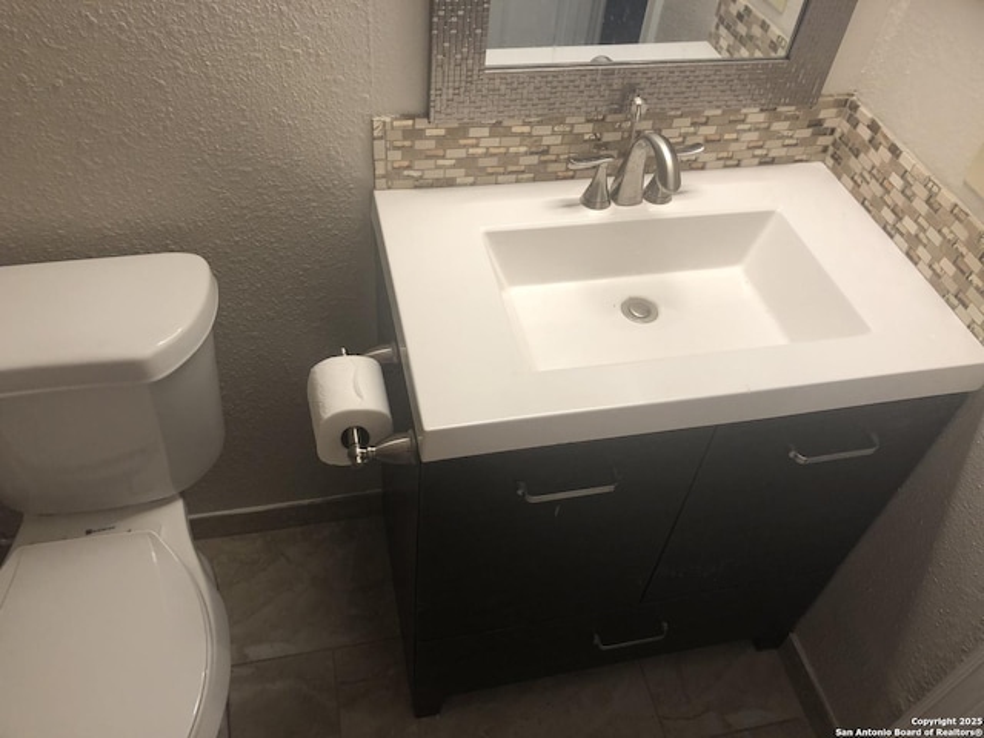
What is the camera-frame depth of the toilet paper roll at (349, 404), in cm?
108.0
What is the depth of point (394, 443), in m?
1.03
